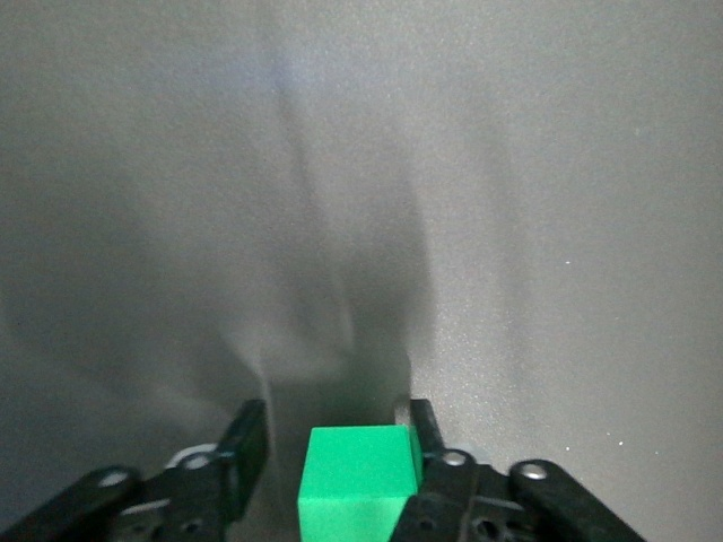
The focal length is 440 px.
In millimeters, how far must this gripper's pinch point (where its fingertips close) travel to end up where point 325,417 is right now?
10

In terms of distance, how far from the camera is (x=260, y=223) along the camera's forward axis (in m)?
0.148

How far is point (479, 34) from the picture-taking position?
0.140 meters

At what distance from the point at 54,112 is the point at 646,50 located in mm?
193

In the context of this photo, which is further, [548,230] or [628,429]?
[628,429]

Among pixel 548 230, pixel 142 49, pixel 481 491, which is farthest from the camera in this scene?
pixel 548 230

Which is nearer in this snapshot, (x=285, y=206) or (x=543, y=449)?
(x=285, y=206)

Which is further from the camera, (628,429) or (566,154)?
(628,429)

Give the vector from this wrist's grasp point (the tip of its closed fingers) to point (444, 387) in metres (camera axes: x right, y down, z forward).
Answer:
(0.041, -0.020, 0.002)

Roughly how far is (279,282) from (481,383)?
0.279ft

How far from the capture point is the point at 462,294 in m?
0.159

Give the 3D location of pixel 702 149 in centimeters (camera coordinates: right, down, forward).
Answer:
(11.9, -4.5, 15.4)

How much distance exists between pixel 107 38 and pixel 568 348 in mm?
189

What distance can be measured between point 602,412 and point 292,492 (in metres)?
0.127

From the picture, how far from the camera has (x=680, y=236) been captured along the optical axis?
160 millimetres

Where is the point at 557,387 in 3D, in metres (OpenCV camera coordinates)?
(0.075, 0.044, 0.170)

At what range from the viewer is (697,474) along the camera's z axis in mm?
184

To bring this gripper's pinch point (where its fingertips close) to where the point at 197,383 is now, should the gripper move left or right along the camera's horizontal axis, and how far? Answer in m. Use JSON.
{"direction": "left", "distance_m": 0.051}

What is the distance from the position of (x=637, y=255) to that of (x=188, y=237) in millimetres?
161

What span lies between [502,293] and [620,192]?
0.180 feet

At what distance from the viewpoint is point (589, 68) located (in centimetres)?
14.5

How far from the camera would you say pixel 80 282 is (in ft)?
0.484

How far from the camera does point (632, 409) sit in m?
0.175

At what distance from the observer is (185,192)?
0.144m

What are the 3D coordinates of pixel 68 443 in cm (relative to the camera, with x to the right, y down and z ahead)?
(-10.9, 6.2, 15.9)

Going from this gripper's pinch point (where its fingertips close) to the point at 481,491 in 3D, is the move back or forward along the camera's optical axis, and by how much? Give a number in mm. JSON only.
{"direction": "back", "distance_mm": 59}

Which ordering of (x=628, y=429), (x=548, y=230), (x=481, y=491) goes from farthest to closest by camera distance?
(x=628, y=429), (x=548, y=230), (x=481, y=491)
